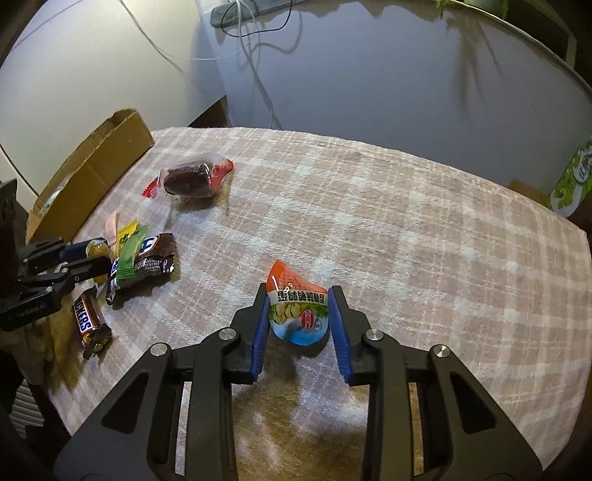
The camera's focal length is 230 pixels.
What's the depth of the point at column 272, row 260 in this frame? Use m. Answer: Approx. 0.148 meters
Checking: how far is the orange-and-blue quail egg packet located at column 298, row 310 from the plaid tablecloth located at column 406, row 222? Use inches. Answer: Approx. 3.9 inches
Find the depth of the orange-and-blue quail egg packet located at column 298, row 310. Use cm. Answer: Approx. 10.6 centimeters
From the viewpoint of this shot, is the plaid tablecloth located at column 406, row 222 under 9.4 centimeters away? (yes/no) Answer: No
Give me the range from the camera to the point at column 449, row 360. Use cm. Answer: Approx. 5.7 centimeters
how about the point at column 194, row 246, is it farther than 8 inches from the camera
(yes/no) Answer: No
